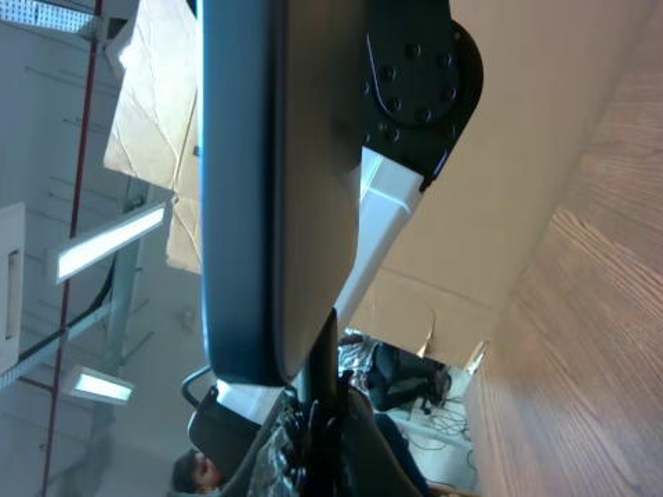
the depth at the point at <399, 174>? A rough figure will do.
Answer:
0.22 m.
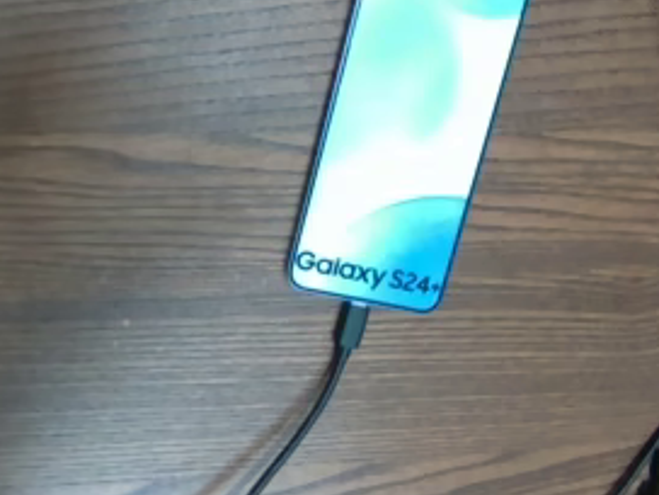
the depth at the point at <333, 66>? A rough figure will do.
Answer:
0.34 m.
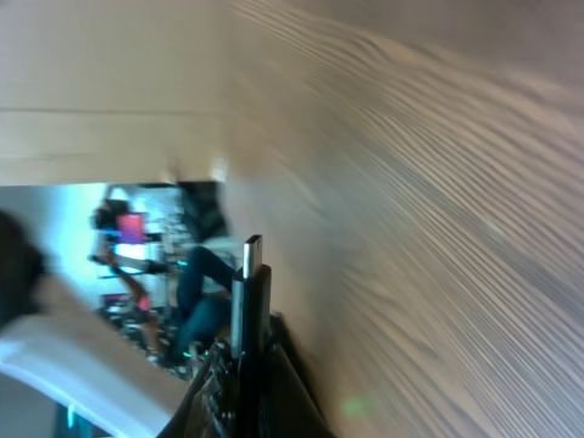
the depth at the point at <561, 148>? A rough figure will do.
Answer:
0.17 m.
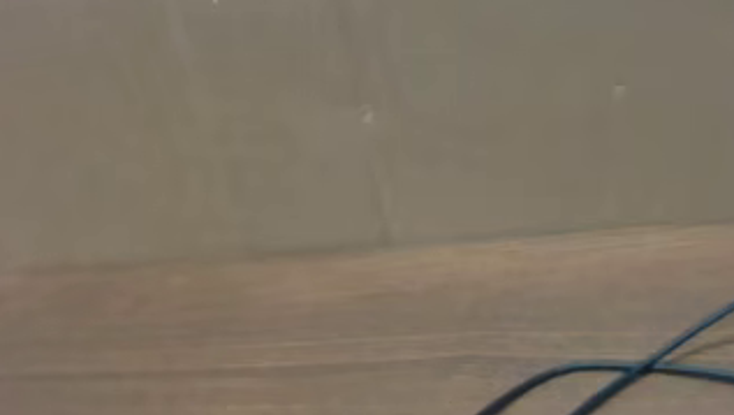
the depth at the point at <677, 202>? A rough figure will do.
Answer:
0.56 m.
